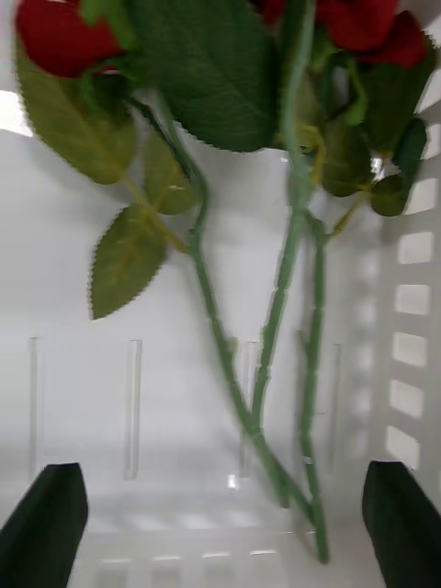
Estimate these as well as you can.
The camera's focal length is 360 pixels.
Query: Check whether the distance from the camera to the point at (275, 342) exceeds 10 inches. Answer yes or no.
Result: No
Query: Camera-to-tray at pixel (74, 277) range? Answer in a sentence.
Result: The tray at pixel (74, 277) sits about 7.0 inches away.
Query: Which lies at the greater depth: the point at (228, 341) or the point at (174, 170)? Answer in a sentence.
Result: The point at (228, 341) sits farther back.
Query: What's the camera's distance to the point at (18, 518)? Tell me briefly.
Result: 3.0 inches or so.
Query: Can you estimate how far the tray at pixel (74, 277) is from the point at (275, 342)? Tell me briefly.
Result: Just about 4.3 inches.
Query: What depth does the camera see the point at (219, 368) at? Answer in a sentence.
Result: It's about 7.3 inches away.
